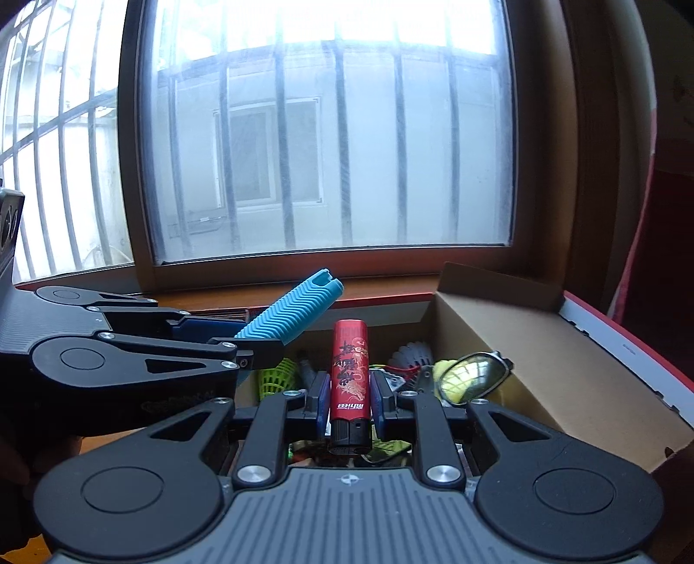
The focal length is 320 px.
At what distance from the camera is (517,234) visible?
1.723 feet

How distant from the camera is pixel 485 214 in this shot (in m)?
0.655

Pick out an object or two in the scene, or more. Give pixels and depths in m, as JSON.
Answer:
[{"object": "box", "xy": [564, 347], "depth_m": 0.320}]

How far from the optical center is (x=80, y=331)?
0.103 m

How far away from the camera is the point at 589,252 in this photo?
438mm

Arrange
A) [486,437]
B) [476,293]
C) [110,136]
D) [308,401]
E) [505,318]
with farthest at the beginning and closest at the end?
[110,136] > [476,293] > [505,318] > [308,401] > [486,437]

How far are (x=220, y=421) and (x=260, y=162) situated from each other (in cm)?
61.3

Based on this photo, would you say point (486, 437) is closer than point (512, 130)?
Yes

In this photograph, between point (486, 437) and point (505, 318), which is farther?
point (505, 318)

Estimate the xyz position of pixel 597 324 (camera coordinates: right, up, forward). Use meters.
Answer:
(0.355, -0.034, 0.372)

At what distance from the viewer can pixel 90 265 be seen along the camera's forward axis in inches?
24.25

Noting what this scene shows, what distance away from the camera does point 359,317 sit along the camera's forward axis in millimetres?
403

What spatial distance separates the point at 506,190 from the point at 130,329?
0.588 meters

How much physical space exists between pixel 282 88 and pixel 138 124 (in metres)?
0.284

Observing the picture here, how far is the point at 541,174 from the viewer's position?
18.63 inches

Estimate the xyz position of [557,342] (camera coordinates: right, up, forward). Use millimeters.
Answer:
(247, -50, 331)

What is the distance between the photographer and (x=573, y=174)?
15.77 inches

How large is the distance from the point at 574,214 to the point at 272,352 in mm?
500
